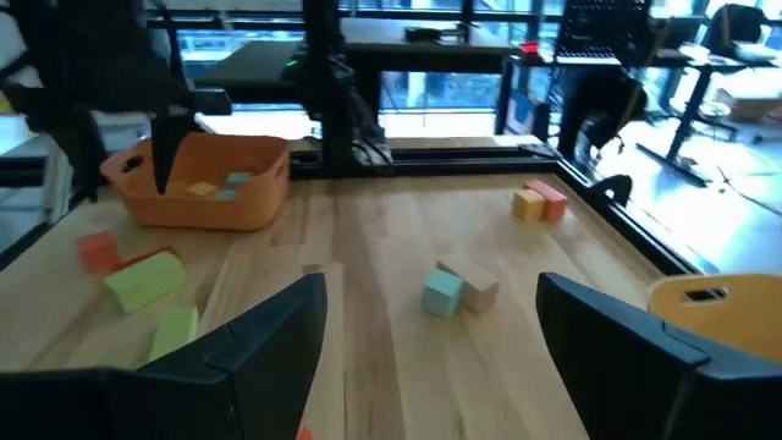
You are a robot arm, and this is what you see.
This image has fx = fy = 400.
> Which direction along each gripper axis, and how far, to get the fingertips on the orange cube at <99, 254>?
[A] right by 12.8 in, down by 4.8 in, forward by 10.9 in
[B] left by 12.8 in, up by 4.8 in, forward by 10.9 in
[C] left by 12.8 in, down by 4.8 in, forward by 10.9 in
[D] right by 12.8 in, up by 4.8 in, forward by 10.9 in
C
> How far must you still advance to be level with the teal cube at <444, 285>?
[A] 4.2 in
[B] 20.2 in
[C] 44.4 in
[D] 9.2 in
D
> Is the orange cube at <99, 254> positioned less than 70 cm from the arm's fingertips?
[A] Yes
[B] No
A
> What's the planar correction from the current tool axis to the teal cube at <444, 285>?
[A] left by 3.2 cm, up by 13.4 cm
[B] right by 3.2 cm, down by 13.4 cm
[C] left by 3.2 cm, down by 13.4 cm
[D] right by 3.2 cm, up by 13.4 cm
B
